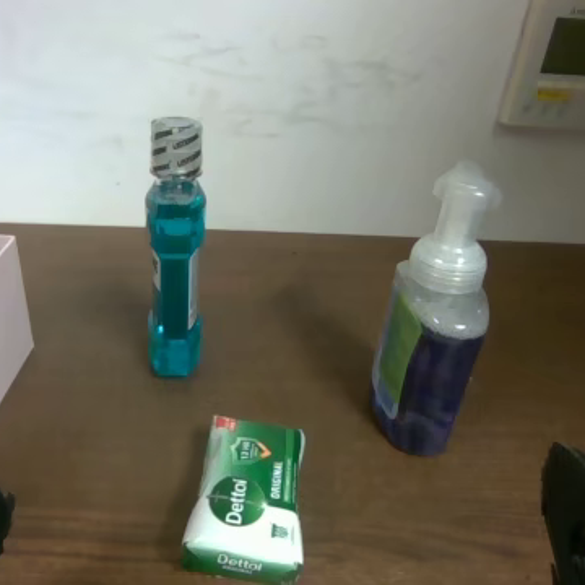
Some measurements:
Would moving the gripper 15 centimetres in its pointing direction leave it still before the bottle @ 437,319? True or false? True
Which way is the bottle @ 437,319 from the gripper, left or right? Right
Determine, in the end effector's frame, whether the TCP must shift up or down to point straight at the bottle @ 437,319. Down
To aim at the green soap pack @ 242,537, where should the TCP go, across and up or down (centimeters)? Left 0.3 centimetres and down 13.3 centimetres
